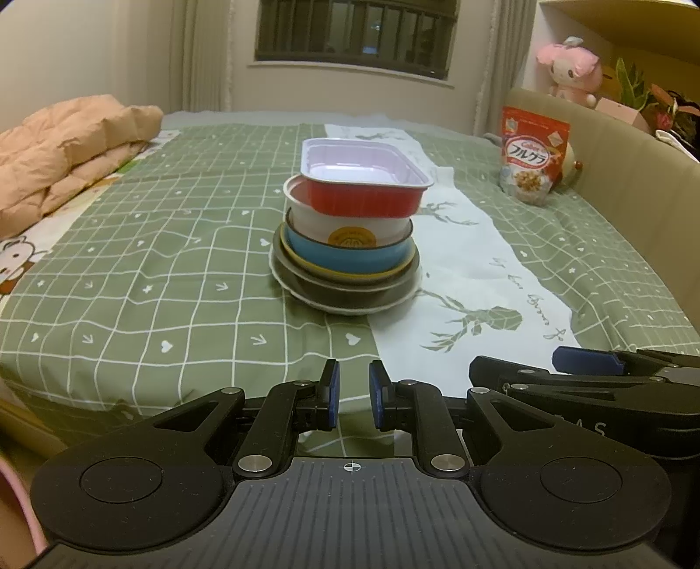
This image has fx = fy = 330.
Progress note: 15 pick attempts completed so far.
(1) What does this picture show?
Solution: A black robot gripper faces a bed with a green checked cover, where a stack of bowls and dishes sits in the middle, with a barred window behind.
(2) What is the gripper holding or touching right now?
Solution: The gripper is open and isn't holding anything.
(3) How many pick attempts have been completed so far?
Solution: 15 pick attempts have been completed.
(4) depth of the gold label @ <352, 232>
In millimeters, please.
Solution: 304 millimeters.
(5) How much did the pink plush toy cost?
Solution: Can't tell from the photo.
(6) Could you check which is nearer to the camera, the point at <79, 382> or the green checked cover @ <131, 272>?
Solution: The point at <79, 382>.
(7) When you look at this picture and think about how far things are from the camera, which would you say is nearer, the point at <339, 10> or the blue bowl @ <350, 258>?
Solution: The blue bowl @ <350, 258>.
